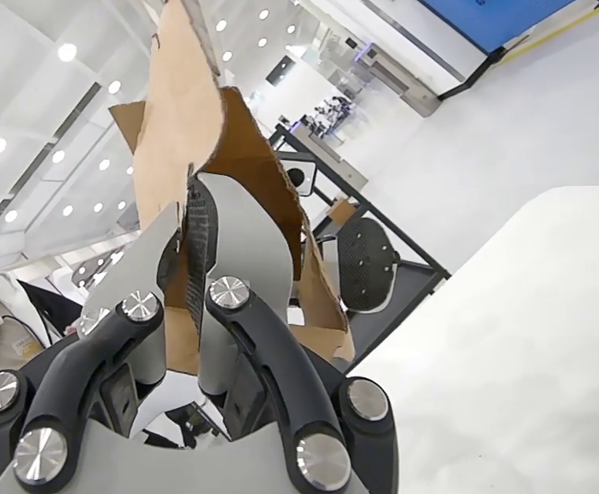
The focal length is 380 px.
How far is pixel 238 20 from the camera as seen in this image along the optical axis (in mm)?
4941

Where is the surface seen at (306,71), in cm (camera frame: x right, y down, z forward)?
(6.7, -236.4, 517.8)

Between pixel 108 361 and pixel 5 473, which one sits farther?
pixel 108 361

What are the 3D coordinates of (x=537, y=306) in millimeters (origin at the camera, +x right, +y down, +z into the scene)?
(249, 65, 479)

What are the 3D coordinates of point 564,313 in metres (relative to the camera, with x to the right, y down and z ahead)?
(0.255, 0.066, 0.443)

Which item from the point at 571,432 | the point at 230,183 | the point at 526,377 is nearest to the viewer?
the point at 230,183

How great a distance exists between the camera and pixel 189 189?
0.398ft

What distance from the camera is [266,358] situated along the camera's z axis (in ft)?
0.254

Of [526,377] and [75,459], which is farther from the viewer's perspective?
[526,377]

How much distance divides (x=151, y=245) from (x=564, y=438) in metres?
0.378

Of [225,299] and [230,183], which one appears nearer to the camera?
[225,299]

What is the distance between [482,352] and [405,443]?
133 millimetres

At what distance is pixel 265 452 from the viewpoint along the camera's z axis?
0.065 m

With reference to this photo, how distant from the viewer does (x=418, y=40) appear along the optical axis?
389.1 cm

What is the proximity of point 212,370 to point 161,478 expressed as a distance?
3.6 cm

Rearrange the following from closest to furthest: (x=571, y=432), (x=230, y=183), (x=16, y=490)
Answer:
1. (x=16, y=490)
2. (x=230, y=183)
3. (x=571, y=432)

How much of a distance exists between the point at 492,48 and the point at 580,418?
14.559 ft

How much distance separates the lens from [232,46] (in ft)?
16.641

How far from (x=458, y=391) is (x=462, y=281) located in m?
0.194

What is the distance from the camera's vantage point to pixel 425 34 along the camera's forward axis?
3898 millimetres

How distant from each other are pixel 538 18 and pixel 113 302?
14.166 ft

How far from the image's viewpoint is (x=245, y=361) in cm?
8.3

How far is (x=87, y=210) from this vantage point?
5.126m
